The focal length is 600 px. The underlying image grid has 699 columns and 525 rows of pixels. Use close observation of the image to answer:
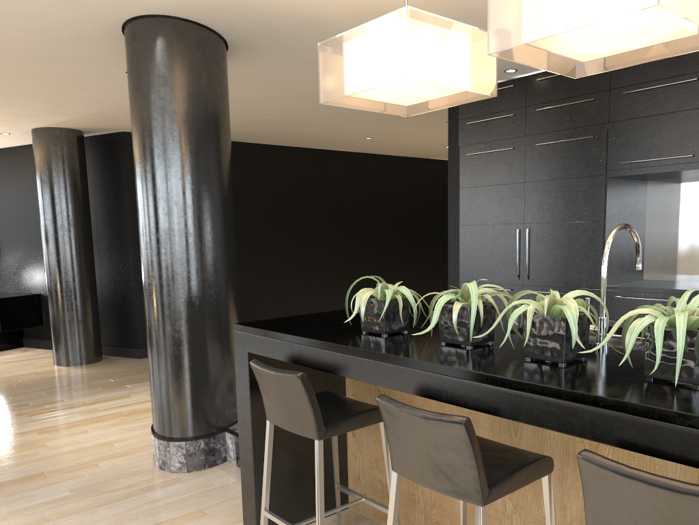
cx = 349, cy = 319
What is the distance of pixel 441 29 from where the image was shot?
233 centimetres

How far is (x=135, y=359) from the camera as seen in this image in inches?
292

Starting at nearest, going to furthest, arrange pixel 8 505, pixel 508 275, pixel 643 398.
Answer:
pixel 643 398, pixel 8 505, pixel 508 275

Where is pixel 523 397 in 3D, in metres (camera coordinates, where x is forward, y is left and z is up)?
(1.65, -0.48, -0.21)

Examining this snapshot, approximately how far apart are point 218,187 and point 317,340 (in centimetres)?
187

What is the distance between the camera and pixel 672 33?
188 centimetres

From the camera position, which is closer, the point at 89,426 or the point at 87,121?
the point at 89,426

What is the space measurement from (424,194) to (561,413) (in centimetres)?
928

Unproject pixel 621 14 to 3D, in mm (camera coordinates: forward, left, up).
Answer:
(1630, -736, 827)

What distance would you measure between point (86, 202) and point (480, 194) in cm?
461

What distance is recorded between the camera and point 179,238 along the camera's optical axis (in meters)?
3.64

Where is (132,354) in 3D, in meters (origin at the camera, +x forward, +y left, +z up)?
(7.52, 2.70, -0.42)

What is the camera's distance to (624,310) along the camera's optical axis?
456 centimetres

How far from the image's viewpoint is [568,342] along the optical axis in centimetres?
181

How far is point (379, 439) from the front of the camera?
9.91 feet

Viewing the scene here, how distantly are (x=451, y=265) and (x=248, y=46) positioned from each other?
2.77 metres

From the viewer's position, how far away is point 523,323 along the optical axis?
1.90 m

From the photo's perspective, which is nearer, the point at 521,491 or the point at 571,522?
the point at 571,522

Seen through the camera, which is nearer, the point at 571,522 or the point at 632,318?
the point at 632,318

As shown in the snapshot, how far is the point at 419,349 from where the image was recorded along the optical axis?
2.11 meters

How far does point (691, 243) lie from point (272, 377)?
3.94m

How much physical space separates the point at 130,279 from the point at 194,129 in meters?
4.20

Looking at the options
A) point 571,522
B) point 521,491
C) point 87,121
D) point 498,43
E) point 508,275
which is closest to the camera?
point 498,43
